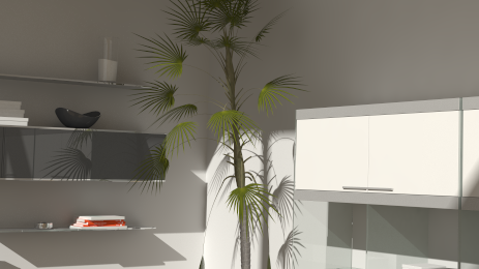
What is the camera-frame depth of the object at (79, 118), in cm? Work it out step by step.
Edge pixels: (55, 112), (100, 116)
Physical span across the view ~ 27.9 cm
Span in pixels = sqrt((100 - 55)**2 + (116 - 112)**2) = 45 px
Focal length ~ 920 px
Depth = focal length * physical span / span in pixels = 920 * 27.9 / 45 = 570.4 cm
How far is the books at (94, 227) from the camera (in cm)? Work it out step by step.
Edge pixels: (68, 227), (127, 227)
Physical span across the view ~ 36.7 cm
Span in pixels = 127 - 68 = 59 px
Depth = focal length * physical span / span in pixels = 920 * 36.7 / 59 = 572.3 cm
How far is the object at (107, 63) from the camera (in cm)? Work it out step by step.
Edge pixels: (108, 37), (107, 82)
Physical span across the view ~ 28.8 cm
Span in pixels = sqrt((108 - 107)**2 + (82 - 37)**2) = 45 px
Depth = focal length * physical span / span in pixels = 920 * 28.8 / 45 = 588.8 cm
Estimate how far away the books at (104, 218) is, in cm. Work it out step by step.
Edge pixels: (77, 217), (124, 217)
Physical span across the view ~ 29.1 cm
Span in pixels = 124 - 77 = 47 px
Depth = focal length * physical span / span in pixels = 920 * 29.1 / 47 = 569.6 cm
